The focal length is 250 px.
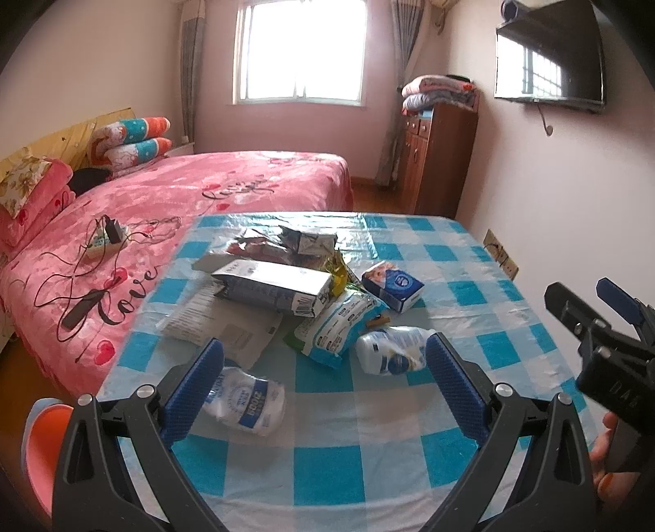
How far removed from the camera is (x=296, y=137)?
7.849 feet

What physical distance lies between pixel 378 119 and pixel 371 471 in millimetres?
2666

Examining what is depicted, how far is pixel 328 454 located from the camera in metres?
0.167

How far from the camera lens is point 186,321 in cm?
25.1

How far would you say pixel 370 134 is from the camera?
2279 mm

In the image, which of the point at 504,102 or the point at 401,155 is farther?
the point at 401,155

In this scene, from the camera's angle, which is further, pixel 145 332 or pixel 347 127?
pixel 347 127

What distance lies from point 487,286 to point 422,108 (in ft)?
4.901

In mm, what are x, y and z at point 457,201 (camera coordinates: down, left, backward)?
(-443, -899, -1471)

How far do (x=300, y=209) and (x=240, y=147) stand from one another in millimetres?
2242

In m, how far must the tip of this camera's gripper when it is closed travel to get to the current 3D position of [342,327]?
0.118

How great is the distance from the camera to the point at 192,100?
210.3cm

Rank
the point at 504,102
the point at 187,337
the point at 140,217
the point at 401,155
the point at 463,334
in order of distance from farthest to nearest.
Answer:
the point at 401,155 > the point at 504,102 > the point at 140,217 > the point at 463,334 > the point at 187,337

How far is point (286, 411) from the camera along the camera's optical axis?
20.0 cm

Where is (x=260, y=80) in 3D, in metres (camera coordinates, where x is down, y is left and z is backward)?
(-2.063, 0.696, -2.138)

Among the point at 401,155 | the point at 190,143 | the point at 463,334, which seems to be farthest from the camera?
the point at 190,143

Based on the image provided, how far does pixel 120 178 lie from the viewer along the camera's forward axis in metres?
1.259

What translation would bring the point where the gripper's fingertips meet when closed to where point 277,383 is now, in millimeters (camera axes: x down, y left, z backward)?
(69, 41, -74)

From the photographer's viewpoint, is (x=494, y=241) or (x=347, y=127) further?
(x=347, y=127)

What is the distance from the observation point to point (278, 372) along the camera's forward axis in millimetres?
234

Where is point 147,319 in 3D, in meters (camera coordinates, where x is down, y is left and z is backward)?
(0.069, 0.234, -0.269)

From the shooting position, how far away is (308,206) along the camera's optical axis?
81.0 cm

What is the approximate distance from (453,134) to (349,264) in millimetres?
1384

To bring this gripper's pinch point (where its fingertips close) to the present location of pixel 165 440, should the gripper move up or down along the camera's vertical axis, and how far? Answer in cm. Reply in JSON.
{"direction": "down", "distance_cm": 1.8}

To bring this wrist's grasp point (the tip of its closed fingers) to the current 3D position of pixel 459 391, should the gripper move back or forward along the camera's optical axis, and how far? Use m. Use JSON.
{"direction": "back", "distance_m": 0.056}

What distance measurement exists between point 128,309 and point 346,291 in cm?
44.2

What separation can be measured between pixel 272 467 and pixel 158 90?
126.85 inches
